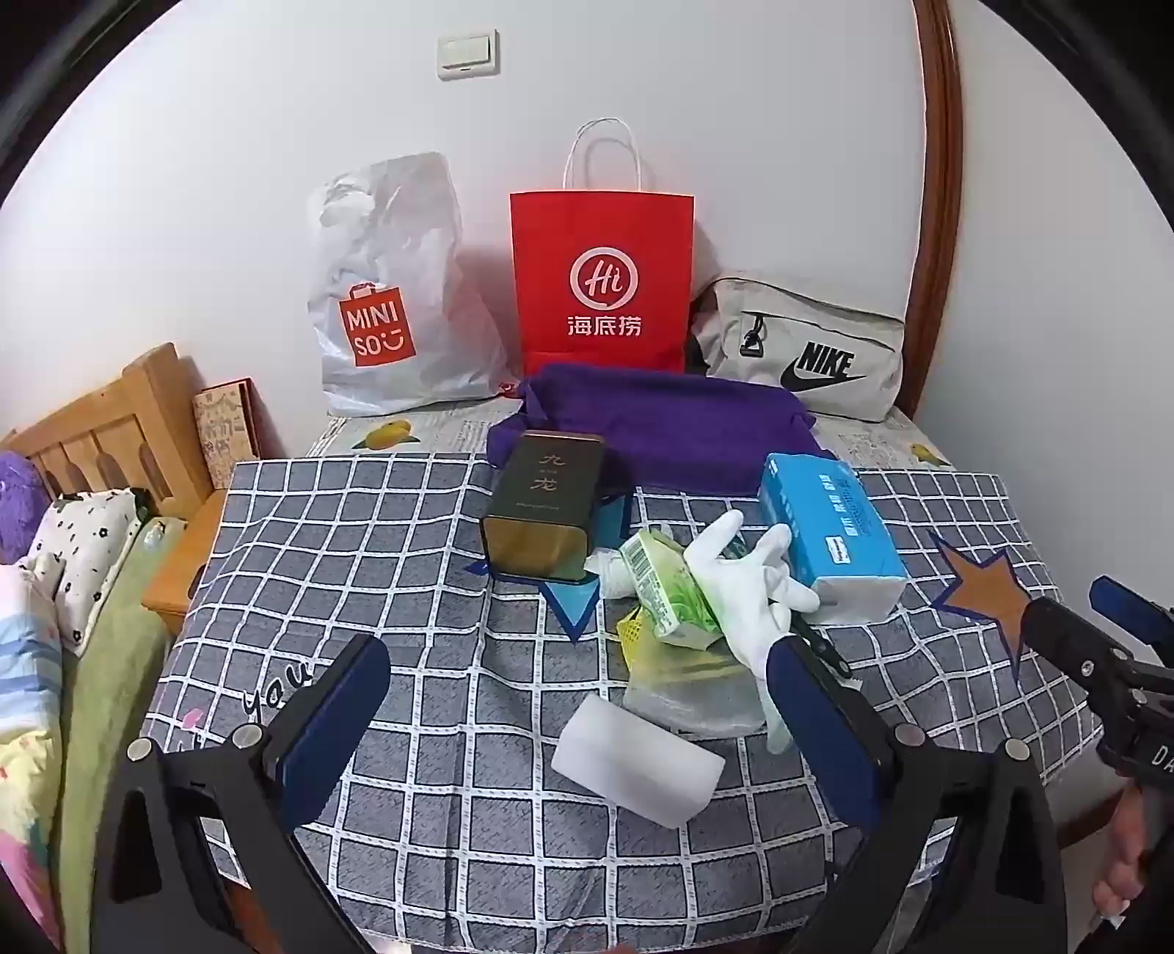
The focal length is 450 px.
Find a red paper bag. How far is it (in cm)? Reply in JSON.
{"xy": [601, 263], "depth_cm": 50.4}
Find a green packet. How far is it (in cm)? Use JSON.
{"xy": [670, 594], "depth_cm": 25.6}
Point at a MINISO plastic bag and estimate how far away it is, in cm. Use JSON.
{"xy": [405, 329], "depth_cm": 46.5}
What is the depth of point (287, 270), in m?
0.566
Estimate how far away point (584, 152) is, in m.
0.503
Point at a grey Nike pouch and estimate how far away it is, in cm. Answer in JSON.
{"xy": [760, 332], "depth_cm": 55.1}
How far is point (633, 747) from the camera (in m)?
0.195
